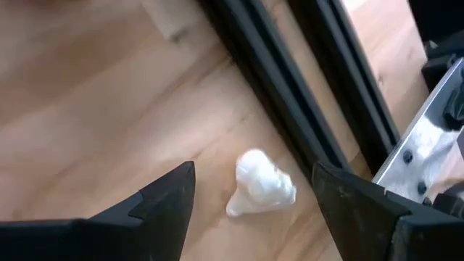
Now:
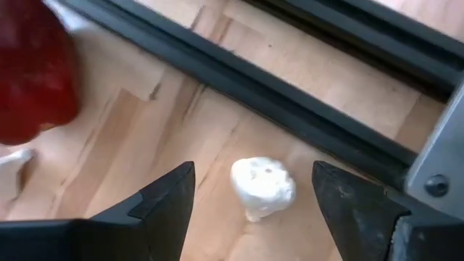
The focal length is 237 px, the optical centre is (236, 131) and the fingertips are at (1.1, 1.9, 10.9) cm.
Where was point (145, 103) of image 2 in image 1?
[164, 41]
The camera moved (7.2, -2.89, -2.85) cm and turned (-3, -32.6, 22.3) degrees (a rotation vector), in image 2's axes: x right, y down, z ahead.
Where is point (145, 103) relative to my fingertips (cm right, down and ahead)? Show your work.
In image 1: (164, 41)
Lens distortion: small
With the camera's turn undone = (164, 41) rotated by (3, 32.6, -22.3) degrees = (268, 38)
Disparity in x = 268 - 145 = 123 px
Pixels from centre = 268 - 236 = 32 px
Depth = (focal length · move right - pixels from centre · move ahead) / disparity = (237 · 7.2 - 32 · (-2.85)) / 123 = (1706.4 - (-91.2)) / 123 = 1797.6 / 123 = 14.6 cm
Right of the camera = (x - centre x) · depth / focal length = (145 - 236) · 14.6 / 237 = -5.6 cm
Down from the camera = (y - centre y) · depth / focal length = (103 - 131) · 14.6 / 237 = -1.7 cm
Offset = (right, down, depth) - fingertips = (-5.6, -1.7, 14.6) - (1.1, 1.9, 10.9) = (-6.7, -3.6, 3.7) cm
Between the fingers? no
